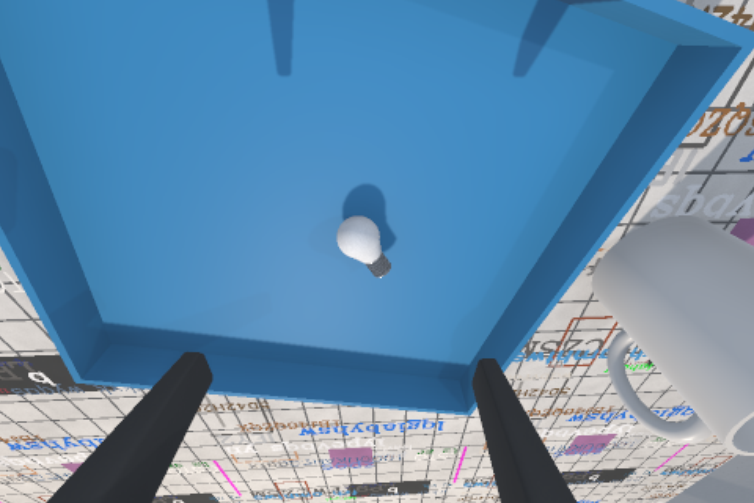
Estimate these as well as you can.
**Question:** distance from camera to the bulb (mm)?
**Answer:** 151 mm

**Question:** Given the gripper's current pointing direction, how far ahead of the fingertips is the tray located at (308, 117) (mm)?
**Answer:** 84 mm

**Question:** Fingertips to the mug: how far (mm)?
**Answer:** 161 mm

